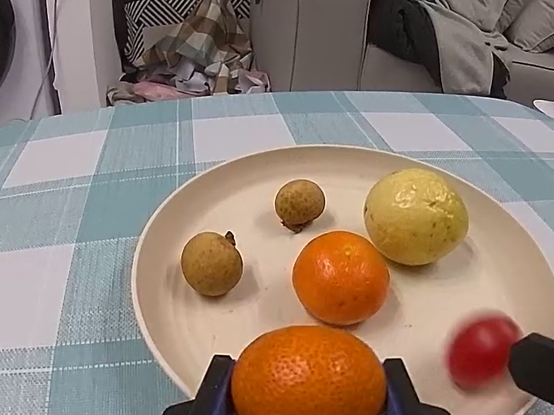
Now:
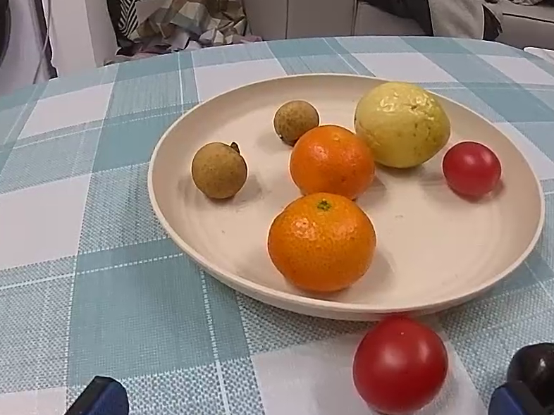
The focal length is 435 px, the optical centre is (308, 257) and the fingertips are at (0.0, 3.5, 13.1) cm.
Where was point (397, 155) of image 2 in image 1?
[411, 254]
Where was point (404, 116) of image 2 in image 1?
[422, 214]
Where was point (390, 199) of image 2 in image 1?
[399, 306]
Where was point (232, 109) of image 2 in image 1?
[231, 183]
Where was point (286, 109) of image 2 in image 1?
[290, 190]
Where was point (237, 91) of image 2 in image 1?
[236, 162]
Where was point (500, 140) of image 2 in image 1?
[519, 235]
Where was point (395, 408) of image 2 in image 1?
out of view
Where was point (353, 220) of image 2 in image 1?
[353, 365]
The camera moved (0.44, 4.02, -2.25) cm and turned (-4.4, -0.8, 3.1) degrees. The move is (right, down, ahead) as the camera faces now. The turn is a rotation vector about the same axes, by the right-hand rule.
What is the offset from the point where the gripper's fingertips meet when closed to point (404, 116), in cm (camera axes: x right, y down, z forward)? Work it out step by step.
Same point in image 1: (422, 214)
Lens distortion: too large to triangulate
Depth by eye ≈ 24.5 cm
Right of the camera ≈ 5.8 cm
Down from the camera ≈ -8.4 cm
Offset = (right, down, depth) - fingertips = (5.8, -8.4, 24.5) - (0.0, 3.5, 13.1) = (5.8, -11.9, 11.4) cm
Between the fingers? no
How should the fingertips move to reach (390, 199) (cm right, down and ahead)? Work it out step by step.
Same point in image 1: (399, 306)
Lens distortion: small
Corrected for the turn = (399, 306) rotated by (4.4, 0.8, -3.1) degrees = (406, 267)
Parallax in y = 267 - 199 = 68 px
Pixels from centre = 267 - 257 = 10 px
Depth = (focal length · move down - pixels from centre · move ahead) / parallax = (435 · 4.02 - 10 · (-2.25)) / 68 = (1748.7 - (-22.5)) / 68 = 1771.2 / 68 = 26.0 cm
Right of the camera ≈ 5.0 cm
Down from the camera ≈ -3.6 cm
Offset = (right, down, depth) - fingertips = (5.0, -3.6, 26.0) - (0.0, 3.5, 13.1) = (5.0, -7.1, 12.9) cm
Between the fingers? no
